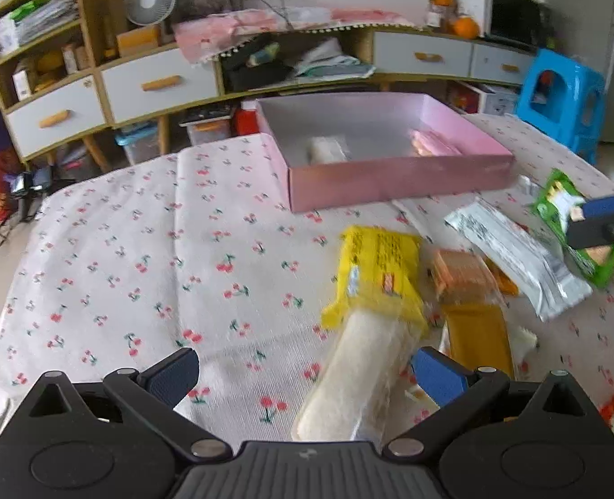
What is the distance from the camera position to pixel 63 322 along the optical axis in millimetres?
210

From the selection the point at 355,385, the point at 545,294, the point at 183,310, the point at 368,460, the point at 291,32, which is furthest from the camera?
the point at 291,32

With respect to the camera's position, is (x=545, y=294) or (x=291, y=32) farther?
(x=291, y=32)

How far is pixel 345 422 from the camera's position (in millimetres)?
142

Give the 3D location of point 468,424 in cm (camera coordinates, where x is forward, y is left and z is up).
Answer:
(6.4, -3.8, -4.0)

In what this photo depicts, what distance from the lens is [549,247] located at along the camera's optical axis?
0.814ft

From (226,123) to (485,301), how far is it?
1076 mm

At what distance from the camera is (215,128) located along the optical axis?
1089 mm

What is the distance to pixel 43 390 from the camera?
2.58 inches

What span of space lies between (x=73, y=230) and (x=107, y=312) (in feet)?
0.469

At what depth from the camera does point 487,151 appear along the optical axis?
13.68 inches

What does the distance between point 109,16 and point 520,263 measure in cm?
127.1

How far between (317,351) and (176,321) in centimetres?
9.8

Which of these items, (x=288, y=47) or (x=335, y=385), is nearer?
(x=335, y=385)

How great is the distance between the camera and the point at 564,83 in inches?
41.97

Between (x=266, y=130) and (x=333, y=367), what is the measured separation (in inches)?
10.17

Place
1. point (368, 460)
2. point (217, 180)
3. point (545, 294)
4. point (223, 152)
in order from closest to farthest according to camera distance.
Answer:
point (368, 460) → point (545, 294) → point (217, 180) → point (223, 152)

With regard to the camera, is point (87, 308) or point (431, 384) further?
point (87, 308)

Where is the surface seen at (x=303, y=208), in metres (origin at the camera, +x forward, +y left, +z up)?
(0.287, 0.003, 0.035)

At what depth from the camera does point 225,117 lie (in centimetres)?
104.9

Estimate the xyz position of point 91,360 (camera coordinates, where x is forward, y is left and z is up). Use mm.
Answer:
(188, 150, -74)

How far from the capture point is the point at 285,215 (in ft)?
0.957
